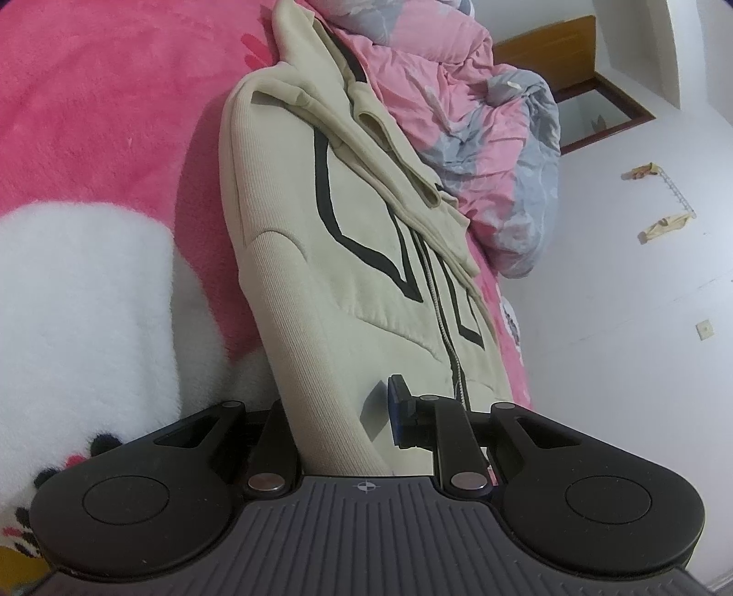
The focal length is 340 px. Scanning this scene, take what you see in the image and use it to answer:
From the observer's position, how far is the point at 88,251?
0.238ft

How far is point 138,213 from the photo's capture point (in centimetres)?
9.1

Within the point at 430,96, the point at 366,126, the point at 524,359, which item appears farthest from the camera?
the point at 524,359

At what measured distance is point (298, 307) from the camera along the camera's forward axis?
0.312 ft

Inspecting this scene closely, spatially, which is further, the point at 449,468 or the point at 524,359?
the point at 524,359

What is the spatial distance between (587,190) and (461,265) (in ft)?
5.836

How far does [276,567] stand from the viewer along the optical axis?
0.127 feet

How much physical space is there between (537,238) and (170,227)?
2.847 ft

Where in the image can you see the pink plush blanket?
[92, 114]

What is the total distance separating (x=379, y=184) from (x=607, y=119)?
9.495 ft

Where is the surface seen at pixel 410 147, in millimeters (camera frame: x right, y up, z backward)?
(61, 221, -455)

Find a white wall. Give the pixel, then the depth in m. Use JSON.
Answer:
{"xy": [642, 321], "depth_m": 1.201}

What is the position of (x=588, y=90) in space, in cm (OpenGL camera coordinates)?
(189.9, 181.9, -205.3)

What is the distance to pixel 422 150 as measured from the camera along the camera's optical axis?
57.5 cm

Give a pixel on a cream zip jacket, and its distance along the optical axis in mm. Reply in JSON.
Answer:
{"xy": [366, 229], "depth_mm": 240}

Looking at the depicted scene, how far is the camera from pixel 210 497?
52 mm

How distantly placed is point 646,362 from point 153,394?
1.672 metres

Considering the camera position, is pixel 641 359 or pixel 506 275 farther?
pixel 641 359

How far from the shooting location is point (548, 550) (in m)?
0.038

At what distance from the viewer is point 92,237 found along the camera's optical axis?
2.93 inches
